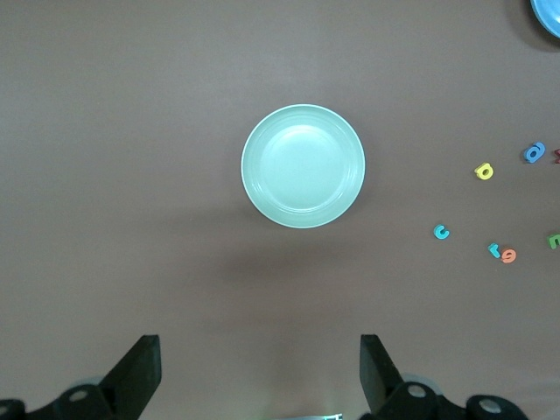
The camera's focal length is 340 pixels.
[request] Tell me the distance between the camera and the surface at 301,276. (in centimeters)
[reply] approx. 60.6 centimeters
[request] Could you estimate how far the surface at 234,239 is from the camera in centimeters?
[reply] approx. 58.8 centimeters
[request] how much further is the surface at 162,348 than the surface at 154,111 from the cam
(in centimeters)
[reply] approx. 9.0 centimeters
[request] How far is the surface at 478,391 to the surface at 162,348 in centimeters?
[reply] approx. 62.3 centimeters
